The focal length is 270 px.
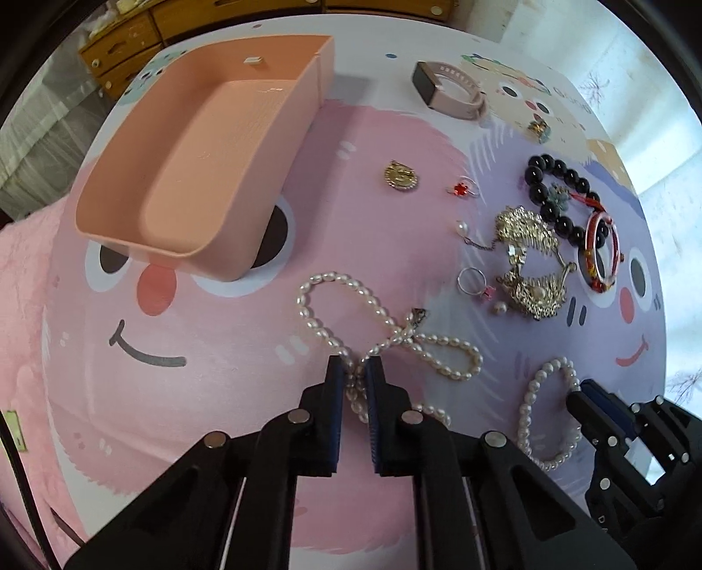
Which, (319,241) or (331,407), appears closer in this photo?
(331,407)

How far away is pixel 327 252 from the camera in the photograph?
0.461 feet

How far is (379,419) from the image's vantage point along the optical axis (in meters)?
0.08

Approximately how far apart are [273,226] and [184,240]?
0.06 meters

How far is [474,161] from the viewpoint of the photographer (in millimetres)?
157

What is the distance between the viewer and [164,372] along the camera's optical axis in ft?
0.41

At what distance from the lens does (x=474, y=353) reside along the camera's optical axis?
0.13m

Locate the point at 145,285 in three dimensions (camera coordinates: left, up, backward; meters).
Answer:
(0.127, 0.007, -0.134)

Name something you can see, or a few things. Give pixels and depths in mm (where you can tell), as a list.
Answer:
- tabletop (220, 417): 123 mm
- small red-stone ring (462, 188)
- pink-strap smartwatch (452, 90): 173 mm
- empty peach plastic tray (198, 167): 147 mm
- gold round pendant (400, 176): 148 mm

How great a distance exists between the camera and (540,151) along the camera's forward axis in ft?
0.54

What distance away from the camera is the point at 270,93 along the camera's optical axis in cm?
16.1

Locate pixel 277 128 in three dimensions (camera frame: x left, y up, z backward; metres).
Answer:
(0.035, 0.082, -0.110)

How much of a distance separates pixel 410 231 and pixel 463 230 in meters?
0.03

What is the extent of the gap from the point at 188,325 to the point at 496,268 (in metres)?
0.18

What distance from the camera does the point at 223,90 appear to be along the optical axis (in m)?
0.16

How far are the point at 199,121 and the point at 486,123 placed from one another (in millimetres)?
230

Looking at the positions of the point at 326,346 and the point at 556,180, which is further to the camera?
the point at 556,180
